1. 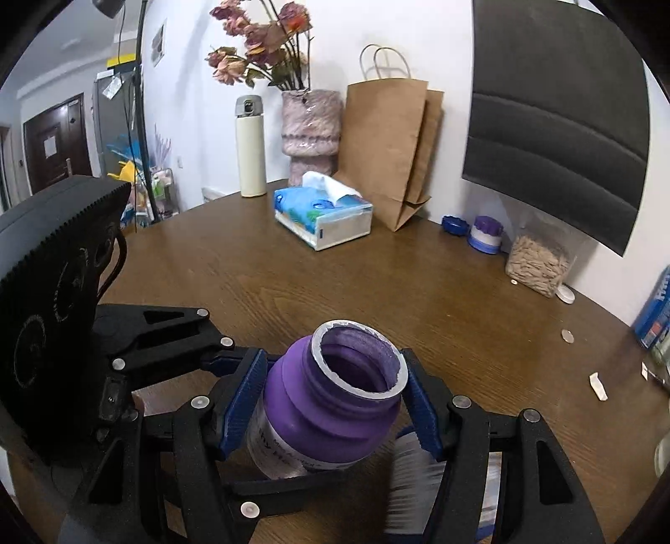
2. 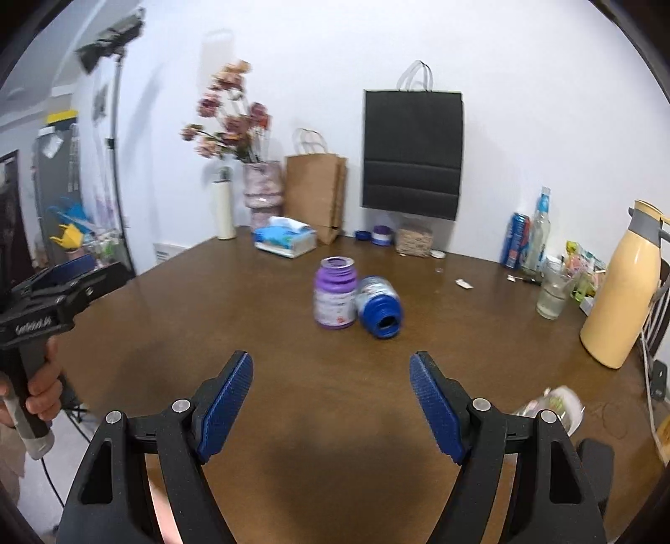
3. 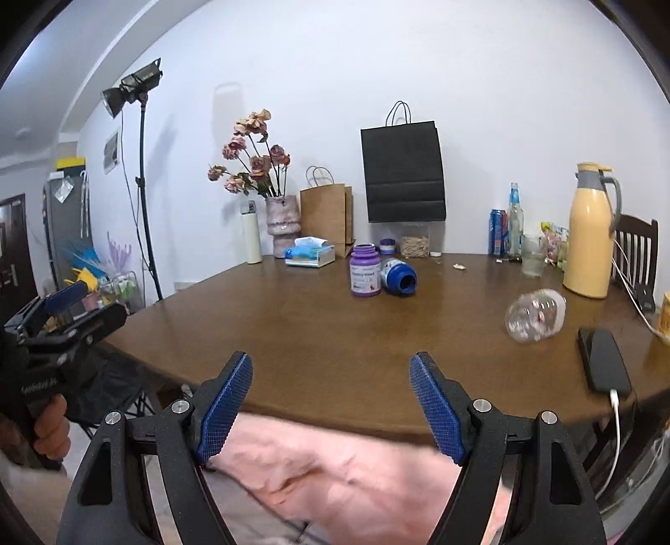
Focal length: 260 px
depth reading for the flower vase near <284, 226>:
923 mm.
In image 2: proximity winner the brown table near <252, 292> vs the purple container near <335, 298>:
The purple container.
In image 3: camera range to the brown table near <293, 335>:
383 mm.
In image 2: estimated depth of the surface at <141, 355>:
305 mm.
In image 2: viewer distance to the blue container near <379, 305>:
353 mm.
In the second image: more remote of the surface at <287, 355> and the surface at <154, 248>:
The surface at <154, 248>.
